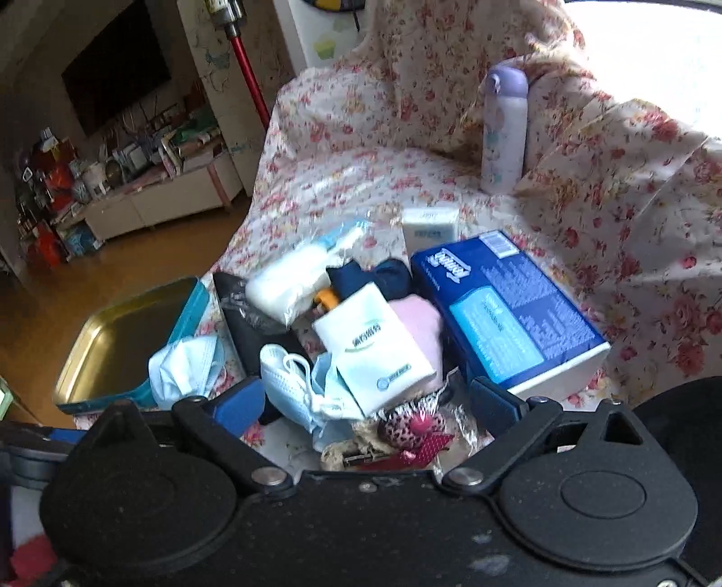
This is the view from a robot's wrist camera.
<question>The spot at pixel (95, 201) is less than 400 centimeters from camera, true? Answer yes or no.</question>
<answer>Yes.</answer>
<question>Estimate how far from the lens the spot at pixel (614, 288) is. In centimeters, please.</question>
<answer>25.0 centimeters.</answer>
<question>The spot at pixel (335, 137) — depth (centimeters)?</question>
<answer>76.7 centimeters.</answer>
